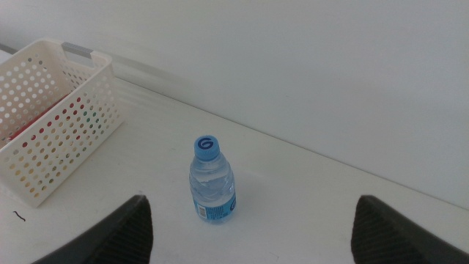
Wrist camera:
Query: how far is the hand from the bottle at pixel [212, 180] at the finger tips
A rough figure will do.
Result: I estimate 0.33 meters.
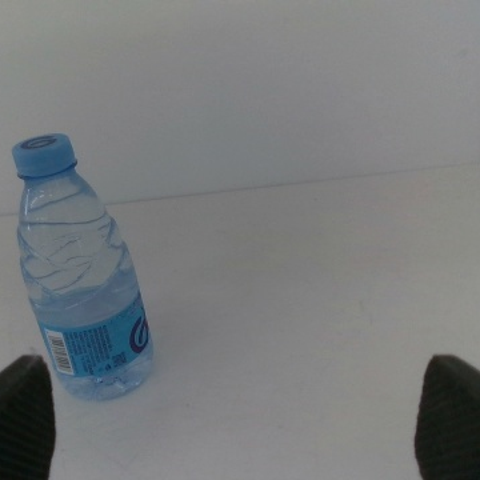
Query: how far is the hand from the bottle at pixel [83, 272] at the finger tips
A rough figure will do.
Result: I estimate 0.24 meters.
